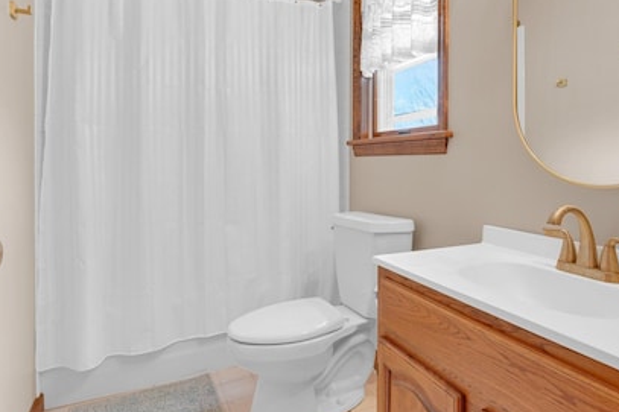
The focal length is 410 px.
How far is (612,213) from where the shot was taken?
1026mm

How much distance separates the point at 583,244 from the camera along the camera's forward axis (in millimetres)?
1021

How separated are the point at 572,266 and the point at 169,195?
164cm

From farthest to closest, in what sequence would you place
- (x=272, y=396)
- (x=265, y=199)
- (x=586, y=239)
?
1. (x=265, y=199)
2. (x=272, y=396)
3. (x=586, y=239)

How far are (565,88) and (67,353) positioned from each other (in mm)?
2152

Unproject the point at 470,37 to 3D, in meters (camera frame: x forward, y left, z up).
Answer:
(1.39, -0.58, 0.61)

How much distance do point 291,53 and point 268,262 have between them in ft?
3.65

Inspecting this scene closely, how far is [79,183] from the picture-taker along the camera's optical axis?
179cm

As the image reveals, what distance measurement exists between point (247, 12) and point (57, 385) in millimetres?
1933

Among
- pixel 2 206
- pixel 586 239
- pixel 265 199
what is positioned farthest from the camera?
pixel 265 199

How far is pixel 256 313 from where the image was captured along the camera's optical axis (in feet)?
5.73

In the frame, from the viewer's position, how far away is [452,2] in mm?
1461

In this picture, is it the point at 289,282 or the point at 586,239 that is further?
the point at 289,282

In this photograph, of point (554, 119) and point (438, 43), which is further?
point (438, 43)

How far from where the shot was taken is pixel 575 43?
3.50ft

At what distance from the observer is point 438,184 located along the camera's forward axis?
5.25 ft

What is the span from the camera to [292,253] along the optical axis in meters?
2.23

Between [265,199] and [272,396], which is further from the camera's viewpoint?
[265,199]

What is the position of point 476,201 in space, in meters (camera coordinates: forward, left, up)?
(1.42, -0.59, 0.02)

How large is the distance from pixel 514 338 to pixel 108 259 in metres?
1.70

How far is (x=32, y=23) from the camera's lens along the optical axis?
166cm

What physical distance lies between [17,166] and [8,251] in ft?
1.03

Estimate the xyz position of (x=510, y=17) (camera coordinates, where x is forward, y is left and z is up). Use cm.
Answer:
(124, -65, 61)
